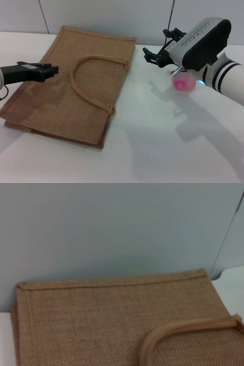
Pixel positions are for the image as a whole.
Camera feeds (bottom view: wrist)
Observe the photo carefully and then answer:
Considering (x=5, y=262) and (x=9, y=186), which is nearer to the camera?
(x=9, y=186)

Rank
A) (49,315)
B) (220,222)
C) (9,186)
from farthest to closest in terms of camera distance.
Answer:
(220,222)
(49,315)
(9,186)

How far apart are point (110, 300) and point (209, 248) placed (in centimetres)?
22.0

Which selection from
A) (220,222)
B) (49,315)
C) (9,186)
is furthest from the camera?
(220,222)

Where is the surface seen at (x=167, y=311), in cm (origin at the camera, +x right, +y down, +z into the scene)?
(5.5, 4.5, 35.8)

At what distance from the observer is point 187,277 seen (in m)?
0.405

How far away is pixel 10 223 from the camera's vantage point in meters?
0.301

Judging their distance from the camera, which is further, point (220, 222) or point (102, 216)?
point (220, 222)

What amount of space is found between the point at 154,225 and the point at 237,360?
7.64 inches

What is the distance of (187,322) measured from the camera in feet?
1.084

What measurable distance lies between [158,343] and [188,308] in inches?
2.92

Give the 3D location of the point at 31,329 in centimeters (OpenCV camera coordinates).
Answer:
(-9.3, 5.6, 30.3)

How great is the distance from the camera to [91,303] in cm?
34.6

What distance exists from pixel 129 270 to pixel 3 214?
0.191m

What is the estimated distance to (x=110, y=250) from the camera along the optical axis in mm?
385

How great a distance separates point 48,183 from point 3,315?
160 mm

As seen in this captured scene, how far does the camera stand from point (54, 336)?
302 mm

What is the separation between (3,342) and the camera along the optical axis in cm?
31.4

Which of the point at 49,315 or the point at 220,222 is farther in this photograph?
the point at 220,222

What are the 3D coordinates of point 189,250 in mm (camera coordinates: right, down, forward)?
(107, -38, 465)

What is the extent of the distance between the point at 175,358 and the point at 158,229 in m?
0.179

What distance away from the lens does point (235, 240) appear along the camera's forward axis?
513mm

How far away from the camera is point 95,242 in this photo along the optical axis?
366 mm
